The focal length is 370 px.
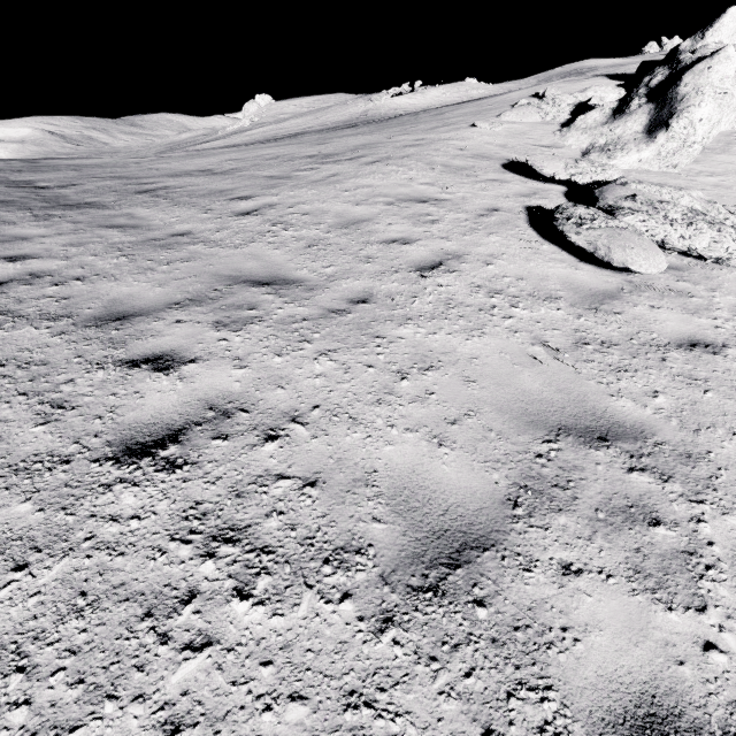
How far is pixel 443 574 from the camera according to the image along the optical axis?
214 centimetres

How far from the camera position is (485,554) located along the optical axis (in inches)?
88.2

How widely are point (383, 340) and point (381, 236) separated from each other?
3.05m

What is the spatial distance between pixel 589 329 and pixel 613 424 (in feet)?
5.25

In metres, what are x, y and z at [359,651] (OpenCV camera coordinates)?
(-0.04, 1.42, 1.84)

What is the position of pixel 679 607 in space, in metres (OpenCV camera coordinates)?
(1.76, 1.36, 2.08)

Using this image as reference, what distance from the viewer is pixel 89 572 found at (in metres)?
2.04

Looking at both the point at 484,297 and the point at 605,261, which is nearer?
the point at 484,297

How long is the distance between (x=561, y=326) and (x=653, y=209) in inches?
147

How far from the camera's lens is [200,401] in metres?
3.08

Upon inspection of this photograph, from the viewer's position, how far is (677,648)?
193 centimetres

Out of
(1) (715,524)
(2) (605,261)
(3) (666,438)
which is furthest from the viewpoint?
(2) (605,261)

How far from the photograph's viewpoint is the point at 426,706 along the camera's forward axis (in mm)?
1695

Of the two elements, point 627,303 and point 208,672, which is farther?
point 627,303

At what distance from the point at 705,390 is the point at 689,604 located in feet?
7.85

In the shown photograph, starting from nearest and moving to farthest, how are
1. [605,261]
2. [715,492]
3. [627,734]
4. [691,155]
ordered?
1. [627,734]
2. [715,492]
3. [605,261]
4. [691,155]

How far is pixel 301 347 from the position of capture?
12.2ft

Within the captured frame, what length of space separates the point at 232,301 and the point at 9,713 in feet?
12.1

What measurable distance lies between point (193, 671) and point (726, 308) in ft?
22.2

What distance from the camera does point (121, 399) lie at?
3072mm

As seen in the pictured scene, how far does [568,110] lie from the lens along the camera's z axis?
1289 cm

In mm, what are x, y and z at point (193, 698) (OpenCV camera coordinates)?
(-790, 1499, 1668)

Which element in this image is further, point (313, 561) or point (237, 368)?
point (237, 368)
